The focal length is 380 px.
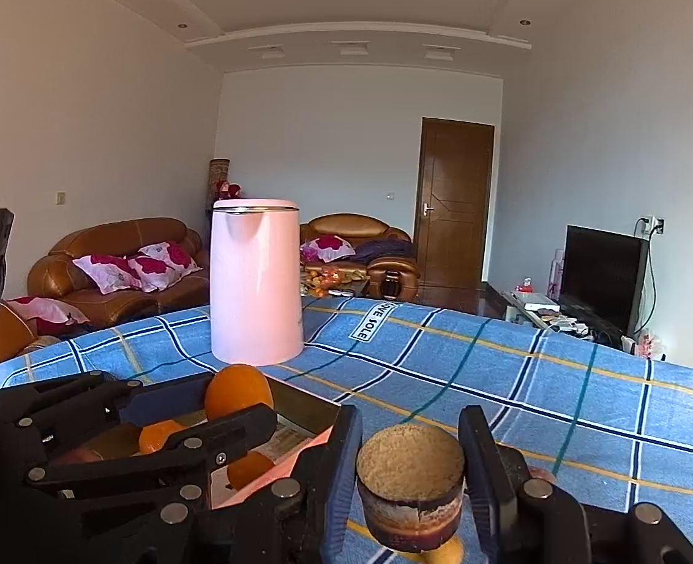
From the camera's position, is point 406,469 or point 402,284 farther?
point 402,284

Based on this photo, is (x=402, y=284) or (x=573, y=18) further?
(x=402, y=284)

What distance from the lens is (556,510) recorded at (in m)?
0.06

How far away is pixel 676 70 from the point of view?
0.99 m

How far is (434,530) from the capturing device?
8.7 cm

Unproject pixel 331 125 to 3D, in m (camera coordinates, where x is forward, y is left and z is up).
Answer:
(4.259, 0.230, 1.879)

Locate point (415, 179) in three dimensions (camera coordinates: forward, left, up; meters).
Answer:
(4.307, -0.794, 1.220)

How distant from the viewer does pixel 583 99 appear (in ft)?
6.52

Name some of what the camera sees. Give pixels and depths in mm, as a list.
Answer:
- small yellow fruit [444,556]: 174 mm
- halved passion fruit [411,482]: 89 mm

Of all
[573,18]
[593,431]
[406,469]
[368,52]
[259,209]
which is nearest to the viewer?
[406,469]

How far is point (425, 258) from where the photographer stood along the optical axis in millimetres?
4485

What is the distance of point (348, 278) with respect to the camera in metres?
3.07

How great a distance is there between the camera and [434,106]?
4117 millimetres

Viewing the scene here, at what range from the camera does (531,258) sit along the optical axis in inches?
116.67

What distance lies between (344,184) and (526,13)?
9.073 ft

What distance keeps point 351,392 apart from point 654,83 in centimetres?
199.7

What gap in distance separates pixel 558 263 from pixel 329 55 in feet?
11.49

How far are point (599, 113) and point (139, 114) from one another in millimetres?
3793
